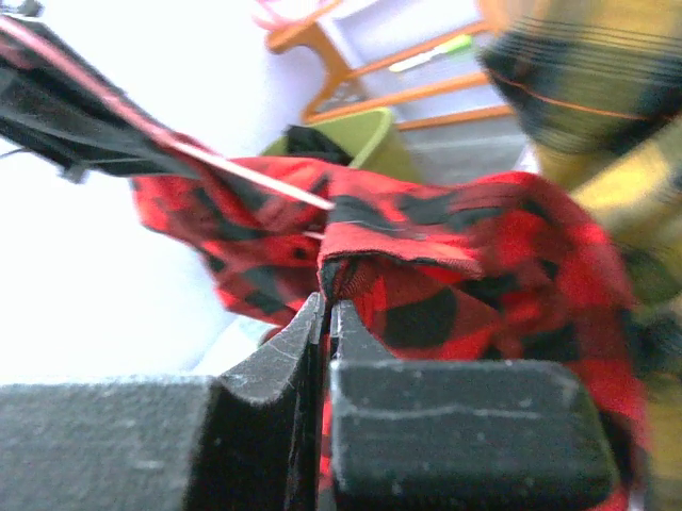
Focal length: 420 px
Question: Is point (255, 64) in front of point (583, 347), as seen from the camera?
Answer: nope

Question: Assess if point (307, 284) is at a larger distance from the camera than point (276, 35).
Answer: nope

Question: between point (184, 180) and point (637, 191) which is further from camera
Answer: point (184, 180)

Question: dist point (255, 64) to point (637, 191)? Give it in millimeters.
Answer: 702 millimetres

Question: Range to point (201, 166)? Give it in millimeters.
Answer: 290 millimetres

